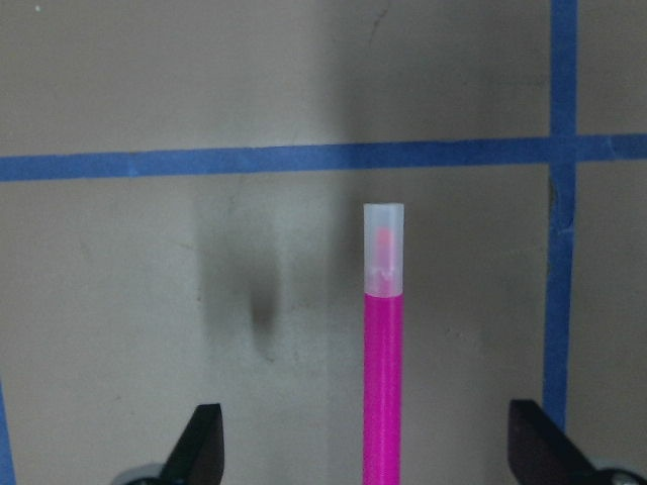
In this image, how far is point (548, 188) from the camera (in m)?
0.186

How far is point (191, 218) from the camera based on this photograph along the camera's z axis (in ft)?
0.629

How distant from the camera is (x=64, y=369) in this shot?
203 millimetres

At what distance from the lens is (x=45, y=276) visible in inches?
7.76

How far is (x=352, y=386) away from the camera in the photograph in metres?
0.200

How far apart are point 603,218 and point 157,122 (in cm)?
18.2

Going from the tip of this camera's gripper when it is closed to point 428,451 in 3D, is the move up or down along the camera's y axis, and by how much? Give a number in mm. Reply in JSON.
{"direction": "down", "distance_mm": 33}

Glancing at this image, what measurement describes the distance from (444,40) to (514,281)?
0.099 meters

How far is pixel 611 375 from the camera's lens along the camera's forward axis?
0.644 ft

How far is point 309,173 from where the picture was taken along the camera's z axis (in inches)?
7.39

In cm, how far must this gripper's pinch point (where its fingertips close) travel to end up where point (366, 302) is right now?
4.5

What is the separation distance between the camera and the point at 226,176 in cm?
18.9

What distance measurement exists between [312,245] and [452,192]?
0.060m

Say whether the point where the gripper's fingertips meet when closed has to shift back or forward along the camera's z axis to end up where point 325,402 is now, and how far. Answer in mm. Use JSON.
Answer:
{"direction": "forward", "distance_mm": 42}

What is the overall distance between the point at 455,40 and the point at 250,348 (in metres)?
0.148

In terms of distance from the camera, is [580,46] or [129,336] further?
[129,336]

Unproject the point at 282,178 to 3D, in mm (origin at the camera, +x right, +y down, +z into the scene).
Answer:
(-18, -27, 188)

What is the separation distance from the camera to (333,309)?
196mm

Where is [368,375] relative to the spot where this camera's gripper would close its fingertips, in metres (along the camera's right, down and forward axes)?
(0.005, -0.003, 0.034)

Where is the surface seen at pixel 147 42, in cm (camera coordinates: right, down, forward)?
(-7.0, -7.9, 18.2)

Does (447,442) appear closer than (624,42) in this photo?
No

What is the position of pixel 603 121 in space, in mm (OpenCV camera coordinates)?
(107, -48, 182)

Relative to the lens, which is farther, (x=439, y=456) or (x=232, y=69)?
(x=439, y=456)

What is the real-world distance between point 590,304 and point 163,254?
0.177m

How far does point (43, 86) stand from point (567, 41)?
0.671ft
